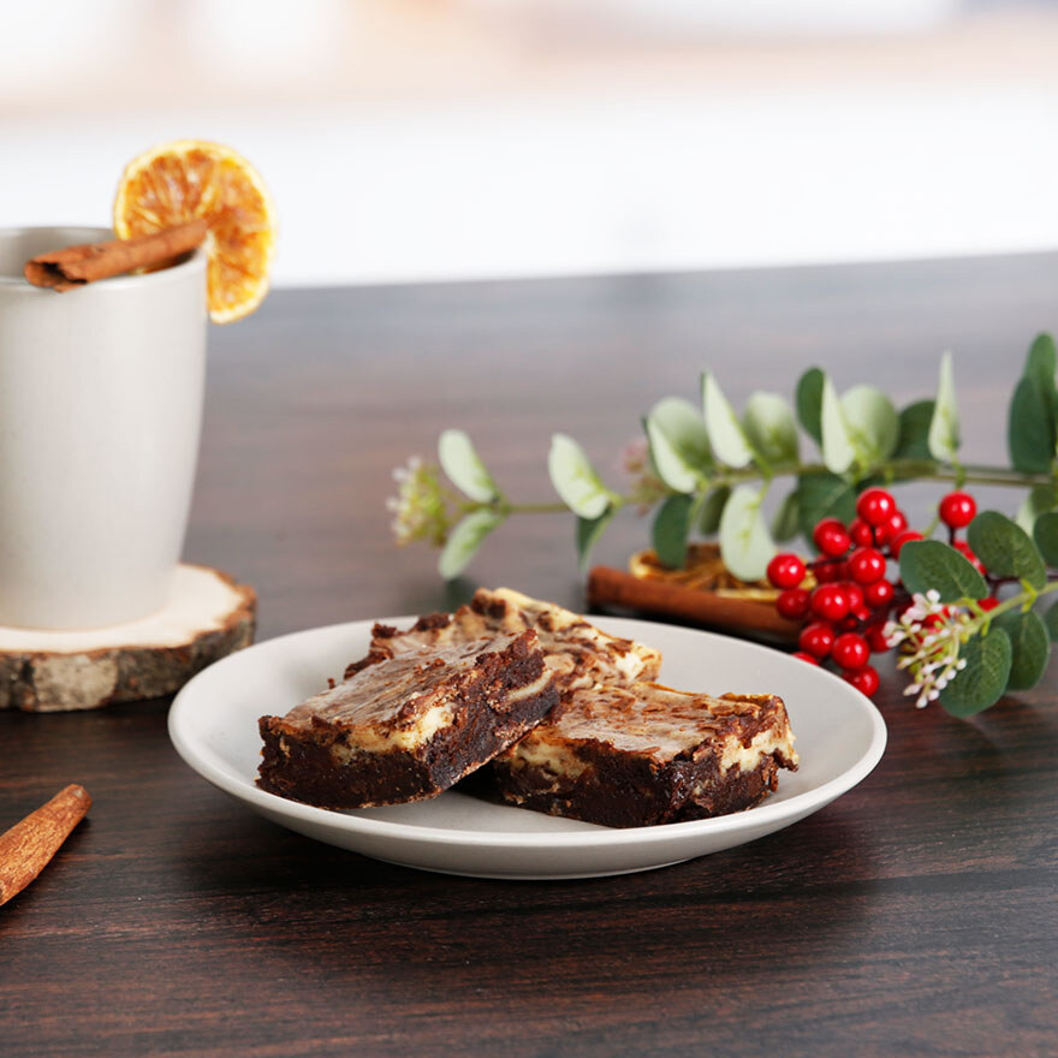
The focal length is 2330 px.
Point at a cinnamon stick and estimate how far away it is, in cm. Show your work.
Location: (684, 602)
Opposite edges: (588, 583), (800, 629)
Apparent size = √((800 − 588)² + (629 − 583)²) = 217 px
Real size ≈ 7.0 cm
Distance from the camera = focal length × real size ÷ apparent size = 2330 × 7.0 ÷ 217 = 75.2 cm
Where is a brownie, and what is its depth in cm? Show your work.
Location: (516, 617)
Opposite edges: (379, 624), (660, 655)
Apparent size = √((660 − 379)² + (655 − 624)²) = 283 px
Real size ≈ 7.9 cm
Distance from the camera = focal length × real size ÷ apparent size = 2330 × 7.9 ÷ 283 = 65.0 cm
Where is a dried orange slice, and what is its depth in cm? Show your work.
Location: (210, 200)
Opposite edges: (148, 152), (266, 291)
Apparent size = √((266 − 148)² + (291 − 152)²) = 182 px
Real size ≈ 5.7 cm
Distance from the camera = focal length × real size ÷ apparent size = 2330 × 5.7 ÷ 182 = 73.0 cm
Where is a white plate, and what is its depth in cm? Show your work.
Location: (505, 828)
Opposite edges: (178, 752), (875, 761)
Apparent size = √((875 − 178)² + (761 − 752)²) = 697 px
Real size ≈ 17.9 cm
Distance from the camera = focal length × real size ÷ apparent size = 2330 × 17.9 ÷ 697 = 59.8 cm
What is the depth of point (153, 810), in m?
0.619
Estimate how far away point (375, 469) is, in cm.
93.2
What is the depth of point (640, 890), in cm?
57.2
